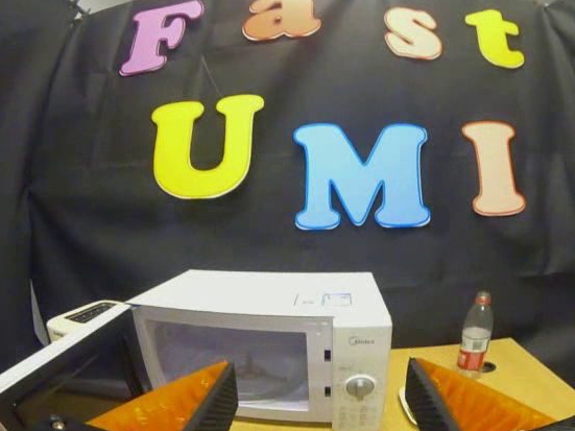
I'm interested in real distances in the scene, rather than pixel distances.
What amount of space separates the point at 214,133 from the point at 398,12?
2.348 feet

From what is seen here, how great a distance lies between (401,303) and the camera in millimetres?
783

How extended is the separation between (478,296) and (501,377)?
0.221 m

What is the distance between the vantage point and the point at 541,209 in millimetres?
736

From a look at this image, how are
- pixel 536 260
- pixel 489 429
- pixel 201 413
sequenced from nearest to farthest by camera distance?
pixel 489 429 → pixel 201 413 → pixel 536 260

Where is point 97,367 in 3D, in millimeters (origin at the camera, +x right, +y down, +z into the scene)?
(-259, 223, 348)

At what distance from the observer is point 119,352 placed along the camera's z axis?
404 millimetres

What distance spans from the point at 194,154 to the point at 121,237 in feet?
1.095

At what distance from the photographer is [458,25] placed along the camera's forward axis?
803 mm

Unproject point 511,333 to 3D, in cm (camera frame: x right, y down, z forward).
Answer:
(61.5, 37.0, 71.7)

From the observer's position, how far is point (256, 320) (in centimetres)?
44.3

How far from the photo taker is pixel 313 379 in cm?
44.1

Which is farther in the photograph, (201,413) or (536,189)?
(536,189)

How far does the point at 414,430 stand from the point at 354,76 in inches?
36.56

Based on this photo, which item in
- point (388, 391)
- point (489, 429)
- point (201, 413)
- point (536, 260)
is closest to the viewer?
point (489, 429)

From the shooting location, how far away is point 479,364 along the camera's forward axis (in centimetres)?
54.0

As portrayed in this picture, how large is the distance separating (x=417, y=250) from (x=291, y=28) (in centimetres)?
80.2

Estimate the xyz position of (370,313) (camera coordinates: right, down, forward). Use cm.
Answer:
(11.3, 15.4, 43.1)

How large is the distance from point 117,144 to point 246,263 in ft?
1.793

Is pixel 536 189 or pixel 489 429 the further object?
pixel 536 189

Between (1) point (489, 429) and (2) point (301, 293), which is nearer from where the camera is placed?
(1) point (489, 429)

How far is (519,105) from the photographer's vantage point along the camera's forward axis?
30.04 inches

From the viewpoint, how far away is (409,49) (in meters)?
0.818
